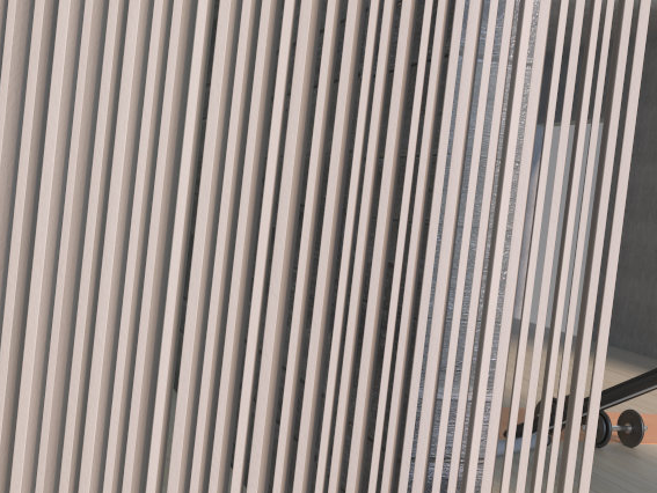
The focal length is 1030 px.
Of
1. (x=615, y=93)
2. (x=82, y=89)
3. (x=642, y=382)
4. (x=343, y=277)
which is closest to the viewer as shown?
(x=82, y=89)

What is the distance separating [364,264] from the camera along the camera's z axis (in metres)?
1.54

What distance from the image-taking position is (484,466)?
1598 mm

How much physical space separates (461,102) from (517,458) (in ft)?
9.57

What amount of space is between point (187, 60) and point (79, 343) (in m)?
0.42

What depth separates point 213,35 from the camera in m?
4.79

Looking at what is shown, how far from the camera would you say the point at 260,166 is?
149 centimetres

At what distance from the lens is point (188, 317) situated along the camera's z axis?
1.45m

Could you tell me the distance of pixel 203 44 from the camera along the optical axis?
1421mm

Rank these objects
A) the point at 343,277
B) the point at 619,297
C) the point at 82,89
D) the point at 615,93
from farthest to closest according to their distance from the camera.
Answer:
the point at 619,297
the point at 615,93
the point at 343,277
the point at 82,89

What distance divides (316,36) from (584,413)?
291 centimetres

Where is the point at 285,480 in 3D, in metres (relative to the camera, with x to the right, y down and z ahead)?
(-0.06, 0.35, 1.53)

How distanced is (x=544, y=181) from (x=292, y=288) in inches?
61.0

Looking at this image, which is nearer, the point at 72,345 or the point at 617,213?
the point at 72,345

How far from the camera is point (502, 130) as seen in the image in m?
2.12

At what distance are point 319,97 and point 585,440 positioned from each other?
70 centimetres

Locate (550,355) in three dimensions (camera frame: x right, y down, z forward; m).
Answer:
(0.35, 0.17, 1.62)

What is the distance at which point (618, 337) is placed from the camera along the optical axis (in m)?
8.88

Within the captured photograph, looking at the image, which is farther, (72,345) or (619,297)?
(619,297)

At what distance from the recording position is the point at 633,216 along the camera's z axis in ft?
29.0

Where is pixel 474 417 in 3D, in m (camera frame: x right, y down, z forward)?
(0.23, 0.27, 1.59)

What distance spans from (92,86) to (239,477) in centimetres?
58

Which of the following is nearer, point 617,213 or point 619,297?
point 617,213
